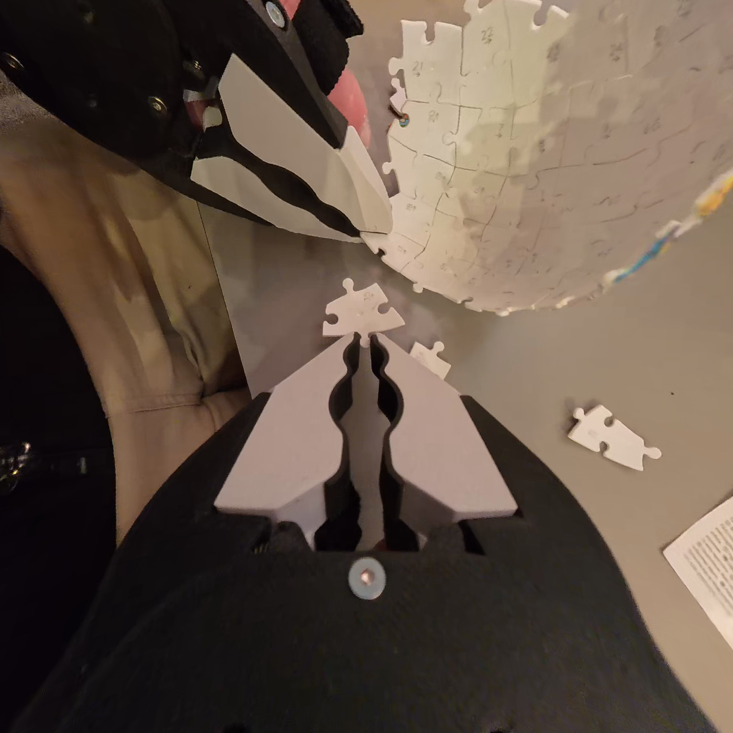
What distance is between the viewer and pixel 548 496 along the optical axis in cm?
6.7

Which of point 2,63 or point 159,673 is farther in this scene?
point 2,63

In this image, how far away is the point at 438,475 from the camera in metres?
0.07

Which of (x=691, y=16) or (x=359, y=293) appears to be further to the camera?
(x=359, y=293)

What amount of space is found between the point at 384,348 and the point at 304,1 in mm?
113

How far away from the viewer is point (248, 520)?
62 mm

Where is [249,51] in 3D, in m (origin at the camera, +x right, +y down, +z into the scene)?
(-0.034, -0.091, 0.089)

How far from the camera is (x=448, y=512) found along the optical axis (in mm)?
64

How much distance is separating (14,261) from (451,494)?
8.82 inches

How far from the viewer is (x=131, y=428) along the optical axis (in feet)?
0.53

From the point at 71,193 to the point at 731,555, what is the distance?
407mm

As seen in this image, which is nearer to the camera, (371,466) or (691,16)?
(691,16)

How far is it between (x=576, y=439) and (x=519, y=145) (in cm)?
14.8

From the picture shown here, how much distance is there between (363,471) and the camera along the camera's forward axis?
16.2 cm

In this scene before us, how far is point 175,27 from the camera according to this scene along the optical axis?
8.6 cm

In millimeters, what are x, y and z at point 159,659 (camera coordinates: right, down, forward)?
(-27, 39, 41)

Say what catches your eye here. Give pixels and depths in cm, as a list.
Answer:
- shell (515, 165): 14.9 cm

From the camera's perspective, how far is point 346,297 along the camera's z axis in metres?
0.17
